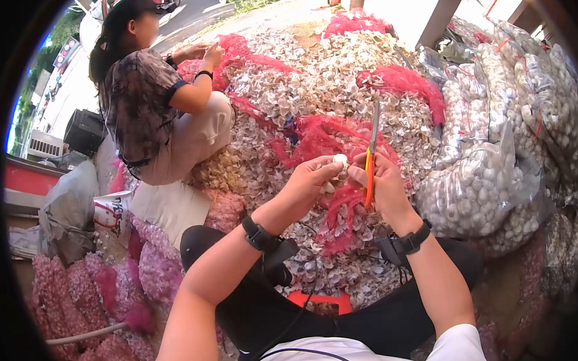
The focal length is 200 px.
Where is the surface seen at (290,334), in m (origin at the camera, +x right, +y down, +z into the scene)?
(-0.002, 0.353, 0.349)

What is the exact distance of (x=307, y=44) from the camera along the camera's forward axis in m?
1.016

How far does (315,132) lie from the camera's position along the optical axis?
0.723 metres

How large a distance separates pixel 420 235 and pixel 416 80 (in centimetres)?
104.7

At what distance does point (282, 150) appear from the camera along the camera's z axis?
770 mm

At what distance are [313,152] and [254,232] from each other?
512 mm

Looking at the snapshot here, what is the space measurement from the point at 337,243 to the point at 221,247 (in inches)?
20.37

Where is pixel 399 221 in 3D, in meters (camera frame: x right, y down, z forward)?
(0.182, 0.067, 0.283)

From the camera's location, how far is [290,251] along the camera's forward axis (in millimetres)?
320

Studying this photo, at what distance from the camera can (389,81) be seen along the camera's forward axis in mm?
807

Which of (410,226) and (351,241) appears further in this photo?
(351,241)

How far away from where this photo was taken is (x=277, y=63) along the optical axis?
2.910 ft

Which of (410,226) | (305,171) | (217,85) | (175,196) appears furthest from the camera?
(217,85)

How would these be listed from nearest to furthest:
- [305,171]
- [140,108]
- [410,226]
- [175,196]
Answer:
[410,226] < [305,171] < [140,108] < [175,196]

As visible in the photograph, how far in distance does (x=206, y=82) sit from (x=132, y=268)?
104.0cm

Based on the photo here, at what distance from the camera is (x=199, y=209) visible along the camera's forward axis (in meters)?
0.748

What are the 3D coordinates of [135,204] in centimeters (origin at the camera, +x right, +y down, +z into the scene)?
(-81.1, 10.8, 78.3)

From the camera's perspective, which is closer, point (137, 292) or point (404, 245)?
point (404, 245)

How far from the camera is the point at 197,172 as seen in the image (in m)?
0.833

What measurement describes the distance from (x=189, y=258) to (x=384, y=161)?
435mm

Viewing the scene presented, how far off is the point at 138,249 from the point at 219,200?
647 mm

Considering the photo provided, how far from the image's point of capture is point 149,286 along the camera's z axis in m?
0.730
